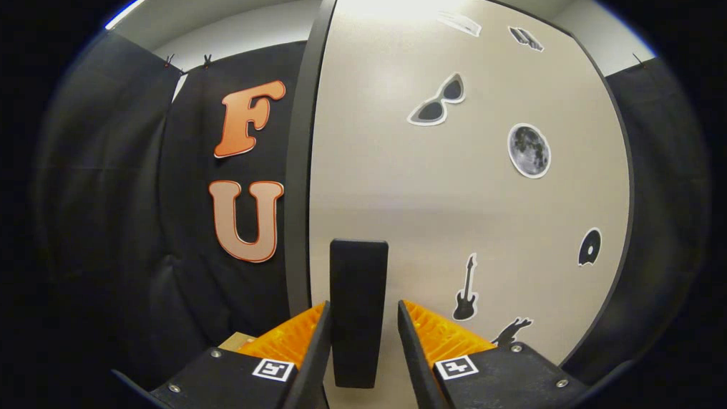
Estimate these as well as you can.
1. the depth at the spot at pixel [251, 46] in centimetres?
It's about 71.2 cm away.
2. Depth-wise, the spot at pixel [262, 112] or the spot at pixel [335, 138]: which comes first?
The spot at pixel [335, 138] is closer.
3. From the camera, how far is the spot at pixel [242, 329] in centimetres?
Maybe 68.0 cm.
4. Tell me the distance from the camera to the spot at pixel [191, 97]. (Unit: centimetres)
About 68.6 cm.
